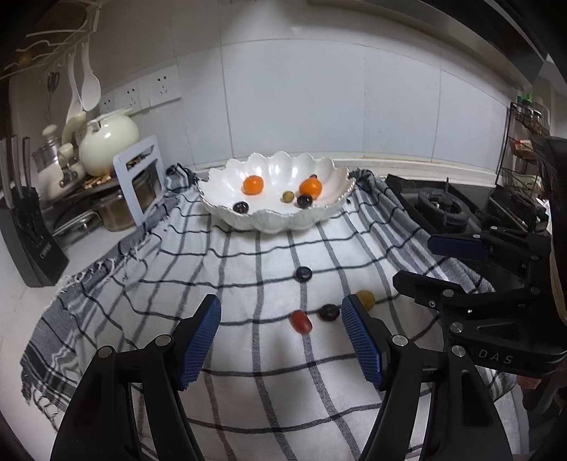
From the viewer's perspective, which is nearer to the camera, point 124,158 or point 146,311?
point 146,311

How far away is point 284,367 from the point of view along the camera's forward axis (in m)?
0.19

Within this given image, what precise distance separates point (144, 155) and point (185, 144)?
4.54 inches

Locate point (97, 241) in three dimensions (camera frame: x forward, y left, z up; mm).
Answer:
(381, 434, -2)

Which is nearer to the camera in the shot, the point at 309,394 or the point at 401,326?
the point at 309,394

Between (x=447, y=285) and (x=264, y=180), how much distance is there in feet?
1.44

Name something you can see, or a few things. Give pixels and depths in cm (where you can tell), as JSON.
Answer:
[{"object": "white scalloped bowl", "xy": [273, 222], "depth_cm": 29.6}, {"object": "dark fruit", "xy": [304, 274], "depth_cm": 27.0}, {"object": "spice rack", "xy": [527, 142]}, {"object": "yellow-brown fruit", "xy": [366, 299]}, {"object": "red fruit", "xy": [301, 321], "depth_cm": 21.7}, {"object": "checked cloth", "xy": [248, 355], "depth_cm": 19.9}]

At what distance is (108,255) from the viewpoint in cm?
31.2

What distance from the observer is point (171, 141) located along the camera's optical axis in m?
0.46

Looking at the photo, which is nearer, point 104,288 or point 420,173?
point 104,288

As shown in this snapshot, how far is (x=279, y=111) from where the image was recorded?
449 millimetres

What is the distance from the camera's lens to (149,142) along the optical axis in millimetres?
393

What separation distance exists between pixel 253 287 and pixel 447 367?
24.0cm

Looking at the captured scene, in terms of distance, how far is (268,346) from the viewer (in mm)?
207

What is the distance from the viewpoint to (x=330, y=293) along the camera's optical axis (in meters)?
0.26

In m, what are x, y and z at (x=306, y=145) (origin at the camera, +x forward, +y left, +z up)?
(0.508, -0.065, 0.237)

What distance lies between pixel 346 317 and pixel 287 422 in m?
0.13

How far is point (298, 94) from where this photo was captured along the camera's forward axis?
0.42m
